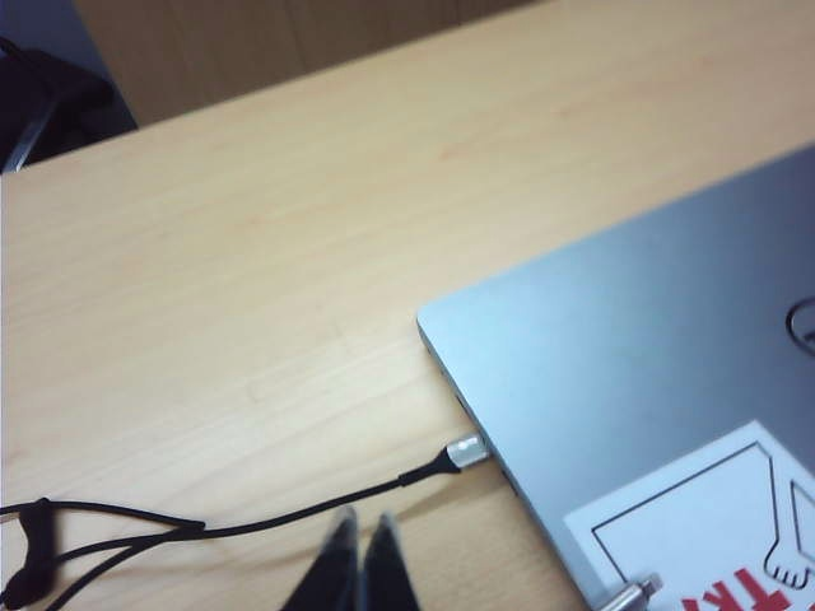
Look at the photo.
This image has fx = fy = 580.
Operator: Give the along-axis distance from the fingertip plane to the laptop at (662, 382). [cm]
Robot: 14.4 cm
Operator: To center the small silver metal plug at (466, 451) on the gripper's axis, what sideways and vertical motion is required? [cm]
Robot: right 2.9 cm / down 9.9 cm
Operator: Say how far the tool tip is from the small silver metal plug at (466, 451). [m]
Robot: 0.164 m
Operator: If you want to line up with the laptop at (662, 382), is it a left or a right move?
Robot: right
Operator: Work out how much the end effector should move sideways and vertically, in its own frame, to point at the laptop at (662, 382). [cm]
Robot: right 11.5 cm / down 7.3 cm
